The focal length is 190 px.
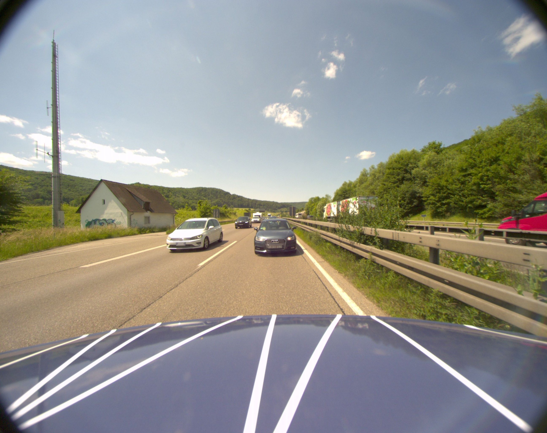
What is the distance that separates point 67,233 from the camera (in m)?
16.2

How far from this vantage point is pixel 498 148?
71.3 ft

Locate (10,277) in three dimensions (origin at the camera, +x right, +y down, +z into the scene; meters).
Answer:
(-8.44, 1.88, 6.13)

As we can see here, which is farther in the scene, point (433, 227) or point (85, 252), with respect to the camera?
point (433, 227)

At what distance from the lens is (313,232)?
10480 mm

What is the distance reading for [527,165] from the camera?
1870 cm

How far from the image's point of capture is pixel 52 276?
606 centimetres

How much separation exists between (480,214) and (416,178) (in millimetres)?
15037

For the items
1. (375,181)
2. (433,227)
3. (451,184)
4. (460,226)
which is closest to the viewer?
(460,226)

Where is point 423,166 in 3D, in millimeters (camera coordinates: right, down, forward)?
(26179, -9095, 33692)

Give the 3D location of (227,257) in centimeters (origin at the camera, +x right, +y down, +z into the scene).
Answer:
(-194, 160, 793)

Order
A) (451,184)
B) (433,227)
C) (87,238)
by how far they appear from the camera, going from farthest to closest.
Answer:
1. (451,184)
2. (433,227)
3. (87,238)

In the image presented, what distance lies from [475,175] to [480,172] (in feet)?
2.17

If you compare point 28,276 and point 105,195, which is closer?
point 28,276

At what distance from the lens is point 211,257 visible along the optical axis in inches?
320

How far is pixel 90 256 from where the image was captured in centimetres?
931

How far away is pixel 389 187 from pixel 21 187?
1982 inches

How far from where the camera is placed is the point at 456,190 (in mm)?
25167

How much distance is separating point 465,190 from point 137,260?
33.1 metres

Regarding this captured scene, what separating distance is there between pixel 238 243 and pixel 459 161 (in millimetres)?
33866

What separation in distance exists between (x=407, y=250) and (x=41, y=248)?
18.1 metres

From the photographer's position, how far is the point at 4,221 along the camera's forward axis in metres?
16.9

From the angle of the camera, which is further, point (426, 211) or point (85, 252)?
point (426, 211)
